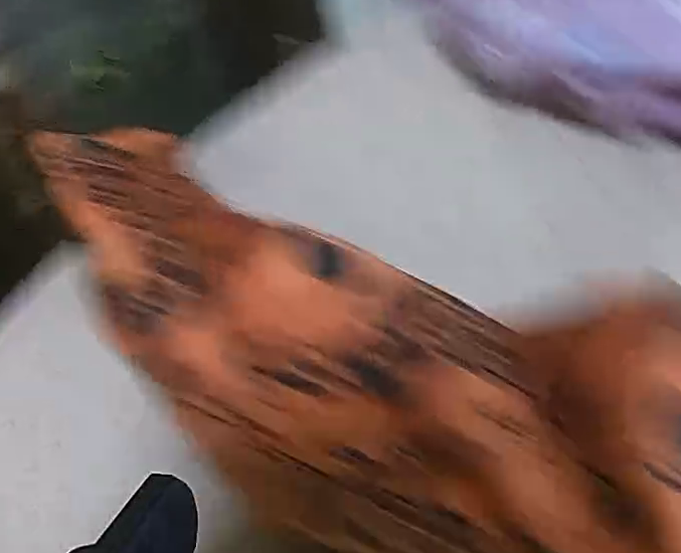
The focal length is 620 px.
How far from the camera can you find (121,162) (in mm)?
344

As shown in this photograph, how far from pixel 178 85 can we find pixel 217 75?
0.072 meters

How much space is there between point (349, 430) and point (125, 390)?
0.111m

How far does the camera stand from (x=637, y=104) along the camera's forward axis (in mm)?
313

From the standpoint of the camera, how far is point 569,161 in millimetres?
330

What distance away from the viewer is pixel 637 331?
163 mm

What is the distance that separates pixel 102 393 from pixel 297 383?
0.097 metres

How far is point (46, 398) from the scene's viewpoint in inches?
10.52

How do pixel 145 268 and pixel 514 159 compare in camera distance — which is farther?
pixel 514 159

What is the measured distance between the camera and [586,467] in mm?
157

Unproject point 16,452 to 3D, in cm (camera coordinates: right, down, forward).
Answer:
(-15.0, 7.6, 24.4)

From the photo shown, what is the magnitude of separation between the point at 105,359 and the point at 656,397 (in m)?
0.238

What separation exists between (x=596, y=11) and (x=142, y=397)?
0.318 metres

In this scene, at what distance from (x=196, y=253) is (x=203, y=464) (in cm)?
9.6

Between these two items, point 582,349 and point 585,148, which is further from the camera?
point 585,148

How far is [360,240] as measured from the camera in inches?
12.17

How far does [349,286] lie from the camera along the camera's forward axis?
10.41 inches

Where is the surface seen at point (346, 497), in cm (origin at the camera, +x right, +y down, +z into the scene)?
(0.0, 6.9, 18.7)

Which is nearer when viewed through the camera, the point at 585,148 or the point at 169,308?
the point at 169,308

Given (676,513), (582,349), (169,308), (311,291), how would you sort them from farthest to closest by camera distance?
1. (311,291)
2. (169,308)
3. (582,349)
4. (676,513)

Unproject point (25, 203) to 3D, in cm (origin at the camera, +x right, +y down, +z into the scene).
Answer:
(-37.7, -8.7, 66.1)

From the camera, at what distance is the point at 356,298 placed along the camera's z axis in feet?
0.852

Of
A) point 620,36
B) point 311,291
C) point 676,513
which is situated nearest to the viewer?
point 676,513
